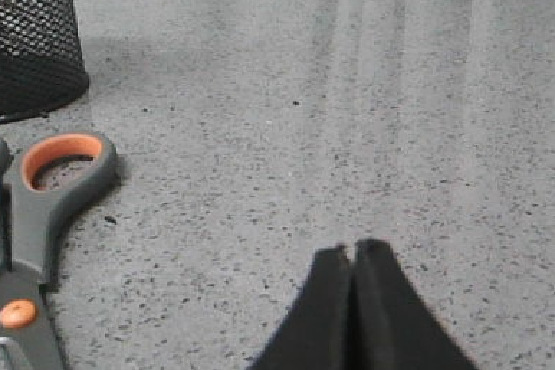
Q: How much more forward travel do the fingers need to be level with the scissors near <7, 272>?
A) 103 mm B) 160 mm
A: A
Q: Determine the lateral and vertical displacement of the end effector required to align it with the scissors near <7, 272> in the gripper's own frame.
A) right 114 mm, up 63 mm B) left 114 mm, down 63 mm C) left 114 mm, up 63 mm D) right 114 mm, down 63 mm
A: B
